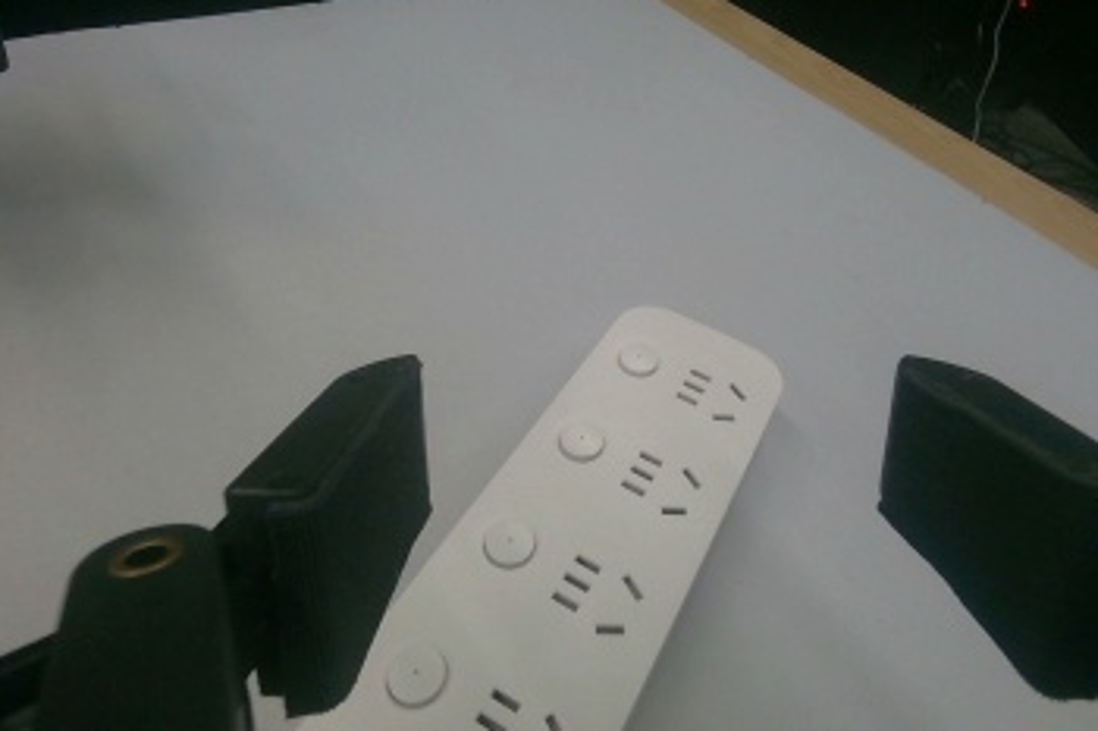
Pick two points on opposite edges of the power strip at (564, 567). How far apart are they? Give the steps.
Actual span ≈ 6.7 cm
Opposite edges: (477, 500), (661, 642)
Apparent span = √((661 - 477)² + (642 - 500)²) = 232 px
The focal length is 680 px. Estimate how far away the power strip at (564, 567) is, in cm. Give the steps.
Depth = focal length × actual span / apparent span = 680 × 6.7 / 232 = 19.6 cm
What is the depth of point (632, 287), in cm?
32.8
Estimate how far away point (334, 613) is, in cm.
6.9
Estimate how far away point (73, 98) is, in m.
0.38
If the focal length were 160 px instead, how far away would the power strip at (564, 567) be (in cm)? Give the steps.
Depth = focal length × actual span / apparent span = 160 × 6.7 / 232 = 4.6 cm
